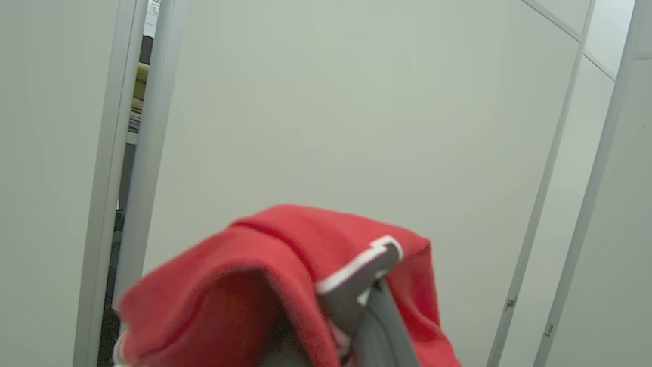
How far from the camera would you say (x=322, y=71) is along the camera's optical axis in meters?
0.625

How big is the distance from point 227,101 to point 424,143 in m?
0.406

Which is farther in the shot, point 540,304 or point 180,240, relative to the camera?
point 540,304

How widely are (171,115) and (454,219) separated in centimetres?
63.9

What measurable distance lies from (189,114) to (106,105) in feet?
0.337

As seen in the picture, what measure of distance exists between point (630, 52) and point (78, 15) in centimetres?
112.3

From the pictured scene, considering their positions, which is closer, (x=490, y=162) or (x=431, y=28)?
(x=431, y=28)

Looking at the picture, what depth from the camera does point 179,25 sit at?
1.693 feet

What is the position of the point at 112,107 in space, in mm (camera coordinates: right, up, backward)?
(-280, 100, -502)

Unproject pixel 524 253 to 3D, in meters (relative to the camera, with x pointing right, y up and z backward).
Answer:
(0.569, -0.198, -1.020)

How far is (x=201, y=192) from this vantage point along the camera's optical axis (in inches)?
22.45

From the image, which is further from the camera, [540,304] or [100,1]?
[540,304]

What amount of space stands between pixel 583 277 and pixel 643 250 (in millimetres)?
147

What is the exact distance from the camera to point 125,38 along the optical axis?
19.43 inches

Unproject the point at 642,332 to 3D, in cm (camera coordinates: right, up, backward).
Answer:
(73.8, -34.5, -78.2)

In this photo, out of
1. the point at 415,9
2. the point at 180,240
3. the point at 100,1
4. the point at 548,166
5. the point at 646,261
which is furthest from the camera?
the point at 548,166

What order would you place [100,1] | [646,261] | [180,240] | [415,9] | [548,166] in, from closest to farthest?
[100,1] < [180,240] < [415,9] < [646,261] < [548,166]

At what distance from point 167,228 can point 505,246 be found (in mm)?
856

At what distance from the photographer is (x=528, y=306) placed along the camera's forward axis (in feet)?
3.485

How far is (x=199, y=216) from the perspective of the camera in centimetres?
57.4

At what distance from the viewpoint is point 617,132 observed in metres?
0.883

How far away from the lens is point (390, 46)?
67.7 centimetres

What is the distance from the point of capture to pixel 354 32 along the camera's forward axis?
2.092ft
